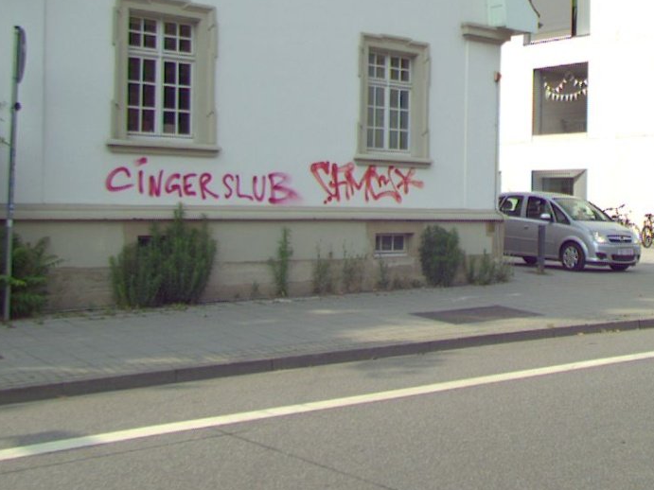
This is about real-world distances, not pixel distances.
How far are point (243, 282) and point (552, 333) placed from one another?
4419mm

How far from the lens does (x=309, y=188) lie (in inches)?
553

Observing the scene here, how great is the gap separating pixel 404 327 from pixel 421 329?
221 millimetres

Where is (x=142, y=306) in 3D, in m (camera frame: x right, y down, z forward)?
(-2.27, 0.73, 12.16)

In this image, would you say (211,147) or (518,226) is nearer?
(211,147)

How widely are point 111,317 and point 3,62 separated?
3.16m

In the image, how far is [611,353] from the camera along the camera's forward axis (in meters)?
9.85

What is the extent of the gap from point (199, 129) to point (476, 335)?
4.84m

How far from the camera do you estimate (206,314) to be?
11704mm

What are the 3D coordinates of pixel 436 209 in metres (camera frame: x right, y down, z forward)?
(1.83, -0.56, 15.37)

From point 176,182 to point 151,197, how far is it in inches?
15.5

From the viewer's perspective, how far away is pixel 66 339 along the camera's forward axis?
10093mm

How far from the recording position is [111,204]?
12.3m

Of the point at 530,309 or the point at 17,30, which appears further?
the point at 530,309

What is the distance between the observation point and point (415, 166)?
1519 cm

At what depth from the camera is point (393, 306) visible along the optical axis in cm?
1277

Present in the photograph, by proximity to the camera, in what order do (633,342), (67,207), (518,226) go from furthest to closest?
(518,226) > (67,207) > (633,342)

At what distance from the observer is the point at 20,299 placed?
11.2m

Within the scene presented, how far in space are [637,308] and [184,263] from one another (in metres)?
6.30

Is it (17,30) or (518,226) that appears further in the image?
(518,226)

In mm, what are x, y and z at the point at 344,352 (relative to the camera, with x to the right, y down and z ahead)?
(198, 1055, 9743)

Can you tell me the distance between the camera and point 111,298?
12.2 meters

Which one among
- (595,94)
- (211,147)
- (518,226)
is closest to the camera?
(211,147)
